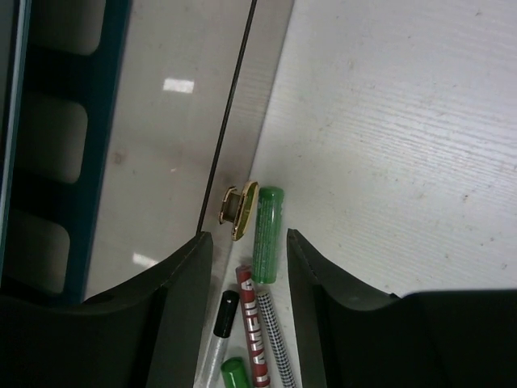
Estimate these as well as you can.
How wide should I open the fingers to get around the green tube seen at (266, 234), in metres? Roughly 0.016 metres
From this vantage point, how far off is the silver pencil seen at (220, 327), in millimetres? Roughly 250 millimetres
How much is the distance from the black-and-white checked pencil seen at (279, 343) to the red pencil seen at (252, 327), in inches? Roughly 1.0 inches
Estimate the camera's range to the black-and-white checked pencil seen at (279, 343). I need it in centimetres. Roughly 24.4 centimetres
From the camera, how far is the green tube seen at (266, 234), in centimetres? Roughly 22.4 centimetres
